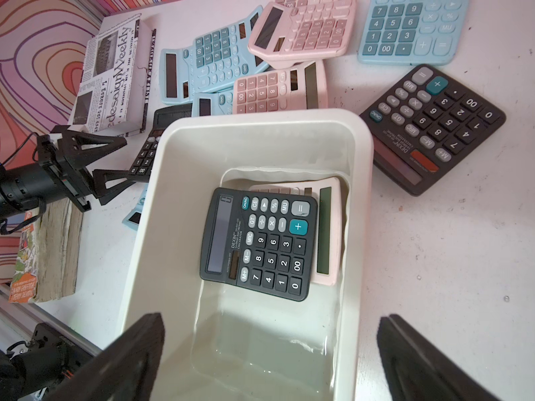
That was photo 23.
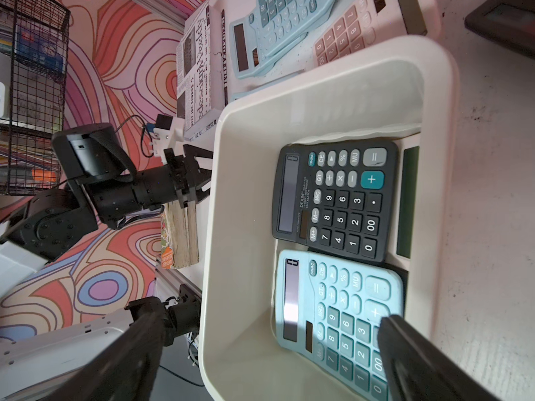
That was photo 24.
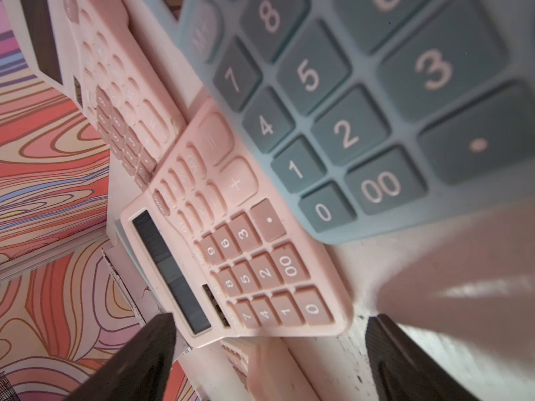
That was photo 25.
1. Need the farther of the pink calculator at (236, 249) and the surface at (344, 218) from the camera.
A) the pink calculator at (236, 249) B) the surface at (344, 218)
A
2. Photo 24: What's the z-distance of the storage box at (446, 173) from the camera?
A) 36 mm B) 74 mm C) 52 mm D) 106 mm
D
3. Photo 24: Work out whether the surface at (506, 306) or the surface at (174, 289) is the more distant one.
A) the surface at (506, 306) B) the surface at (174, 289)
B
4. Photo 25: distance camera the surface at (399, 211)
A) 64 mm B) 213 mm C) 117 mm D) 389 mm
A
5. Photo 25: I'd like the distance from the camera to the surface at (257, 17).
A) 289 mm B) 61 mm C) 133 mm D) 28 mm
B
